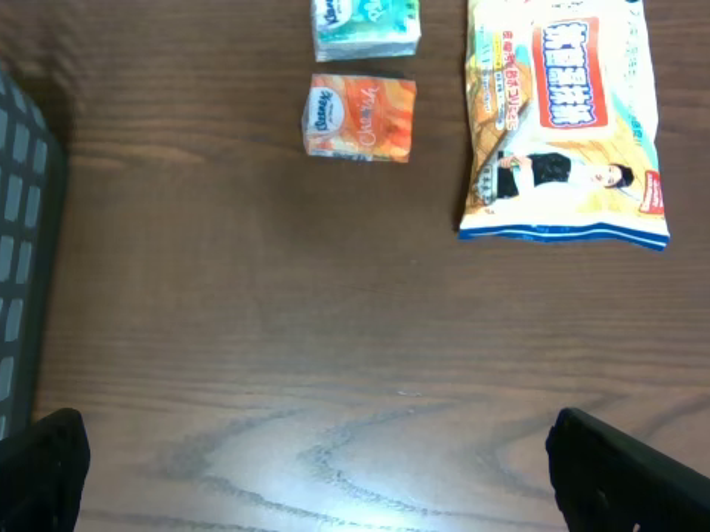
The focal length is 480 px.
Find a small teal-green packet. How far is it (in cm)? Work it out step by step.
Pixel: (363, 28)
Edge pixels: (314, 31), (419, 26)
Size in the image = √((419 - 314)² + (31 - 26)²) = 105 px
True size ≈ 7.3 cm
Distance = focal length × true size / size in the image = 480 × 7.3 / 105 = 33.4 cm
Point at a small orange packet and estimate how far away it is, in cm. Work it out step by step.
Pixel: (360, 108)
Edge pixels: (303, 114), (411, 121)
Size in the image = √((411 - 303)² + (121 - 114)²) = 108 px
True size ≈ 7.3 cm
Distance = focal length × true size / size in the image = 480 × 7.3 / 108 = 32.4 cm
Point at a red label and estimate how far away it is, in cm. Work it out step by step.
Pixel: (570, 87)
Edge pixels: (535, 78), (600, 71)
Size in the image = √((600 - 535)² + (78 - 71)²) = 65 px
True size ≈ 4.2 cm
Distance = focal length × true size / size in the image = 480 × 4.2 / 65 = 31.0 cm
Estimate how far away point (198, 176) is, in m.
0.356
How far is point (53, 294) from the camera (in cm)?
35.1
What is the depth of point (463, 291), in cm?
33.7
